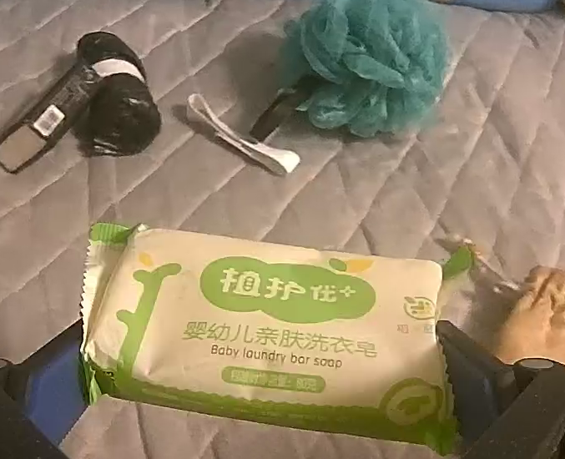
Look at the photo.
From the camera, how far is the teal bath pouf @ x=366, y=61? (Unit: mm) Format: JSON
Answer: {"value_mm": 408}
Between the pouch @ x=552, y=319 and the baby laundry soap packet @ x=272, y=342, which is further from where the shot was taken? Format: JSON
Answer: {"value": "pouch"}
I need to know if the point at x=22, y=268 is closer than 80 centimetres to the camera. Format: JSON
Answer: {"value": true}
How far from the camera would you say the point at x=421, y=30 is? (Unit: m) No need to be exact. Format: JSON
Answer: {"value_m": 0.41}
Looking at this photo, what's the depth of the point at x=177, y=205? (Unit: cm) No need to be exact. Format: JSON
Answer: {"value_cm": 39}
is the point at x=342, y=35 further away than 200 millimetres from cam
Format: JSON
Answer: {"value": true}
